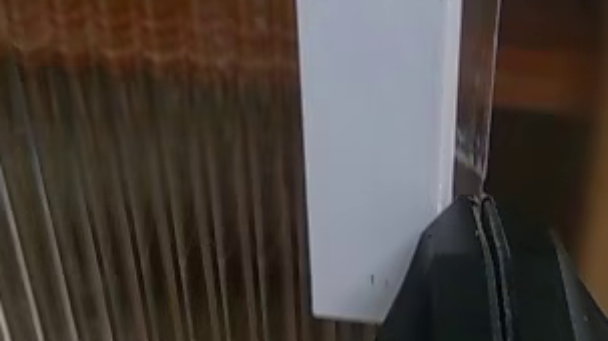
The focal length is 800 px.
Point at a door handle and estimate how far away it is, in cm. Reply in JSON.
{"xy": [378, 111], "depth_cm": 8.9}
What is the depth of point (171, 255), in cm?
11.7
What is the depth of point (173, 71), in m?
0.10
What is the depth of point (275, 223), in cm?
11.3
